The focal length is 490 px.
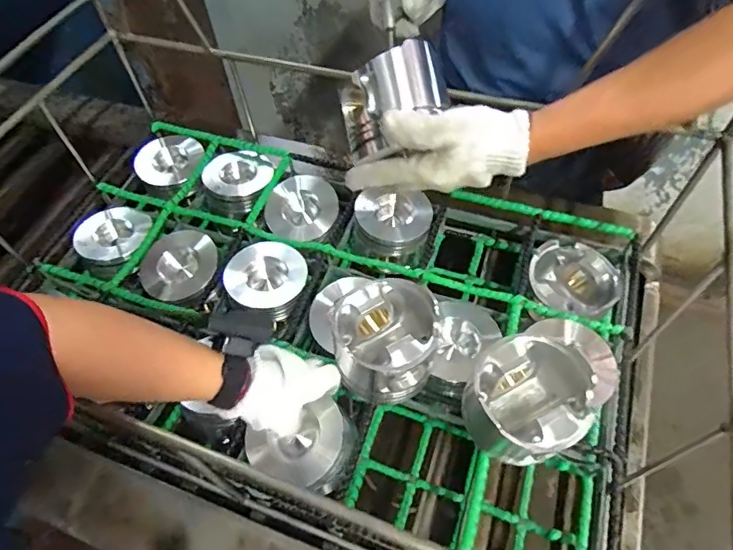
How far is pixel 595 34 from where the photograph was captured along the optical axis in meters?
0.549

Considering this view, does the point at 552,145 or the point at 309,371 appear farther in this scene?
the point at 309,371

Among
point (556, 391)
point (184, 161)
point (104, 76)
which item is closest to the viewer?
point (556, 391)

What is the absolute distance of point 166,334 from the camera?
433 mm

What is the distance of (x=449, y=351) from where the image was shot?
2.015 ft

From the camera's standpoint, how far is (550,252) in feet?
2.246

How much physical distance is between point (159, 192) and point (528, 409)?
24.25 inches

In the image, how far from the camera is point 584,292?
682 mm

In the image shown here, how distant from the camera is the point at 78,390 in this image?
39.3cm

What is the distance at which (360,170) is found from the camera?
529 mm

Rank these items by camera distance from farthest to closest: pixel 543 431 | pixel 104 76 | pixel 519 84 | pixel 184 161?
pixel 104 76
pixel 184 161
pixel 519 84
pixel 543 431

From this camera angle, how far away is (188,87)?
0.996 m

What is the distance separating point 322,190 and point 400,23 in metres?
0.278

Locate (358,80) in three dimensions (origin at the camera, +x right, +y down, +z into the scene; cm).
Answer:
(-0.8, -19.6, 49.8)

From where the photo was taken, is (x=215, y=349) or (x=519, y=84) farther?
(x=519, y=84)

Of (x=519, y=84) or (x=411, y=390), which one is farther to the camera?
(x=519, y=84)

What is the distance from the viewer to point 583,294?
68.1cm

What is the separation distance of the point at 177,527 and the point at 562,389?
445mm

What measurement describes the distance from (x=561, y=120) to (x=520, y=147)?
43mm

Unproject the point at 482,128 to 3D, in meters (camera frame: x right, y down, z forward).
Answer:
(0.109, -0.138, 0.468)

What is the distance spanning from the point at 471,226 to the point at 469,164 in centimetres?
30.4

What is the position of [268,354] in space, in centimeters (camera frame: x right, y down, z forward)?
(-10.5, 8.5, 52.5)

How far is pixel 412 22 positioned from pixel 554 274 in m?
0.386
